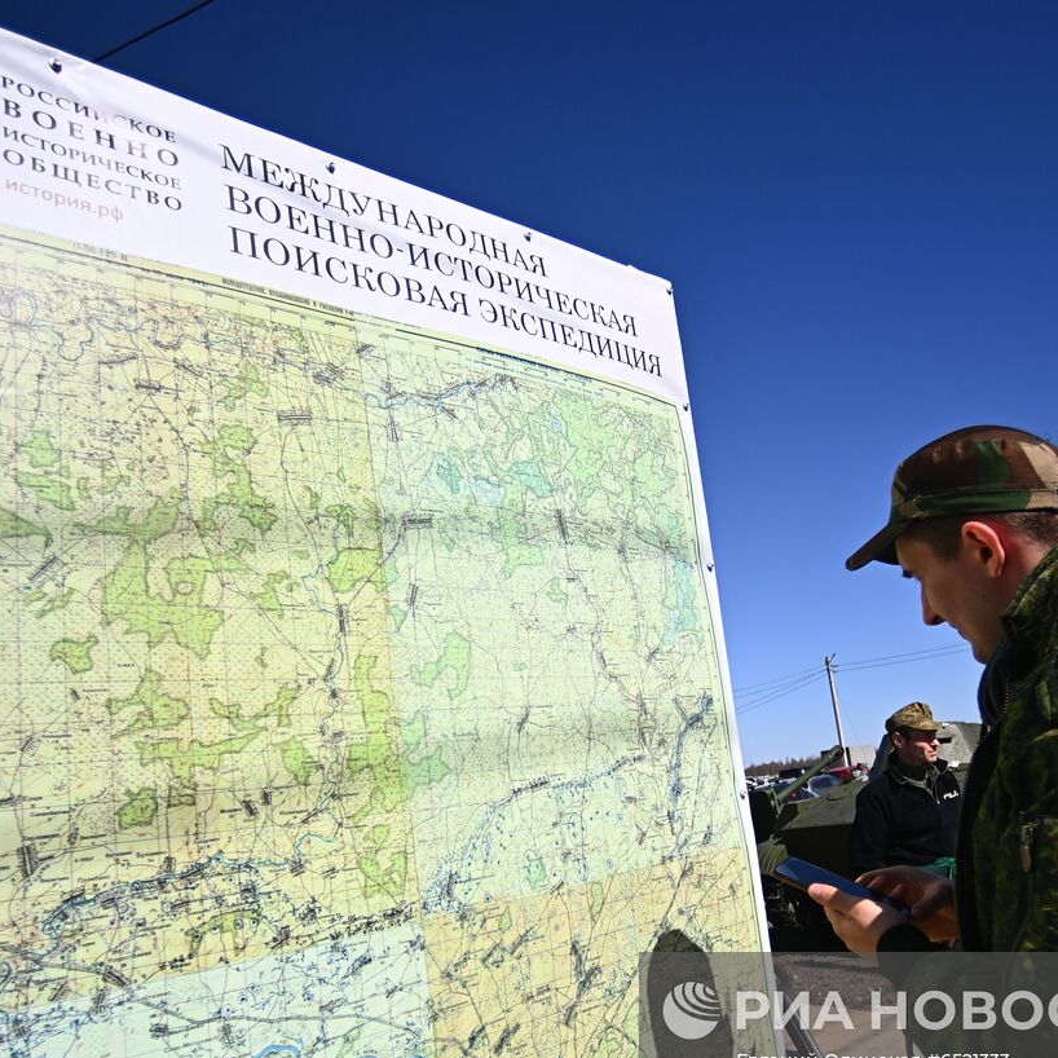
Prompt: How far away from the viewer does the camouflage cap seen at column 977, row 484 sit? No need to be exact.
Response: 1002 millimeters

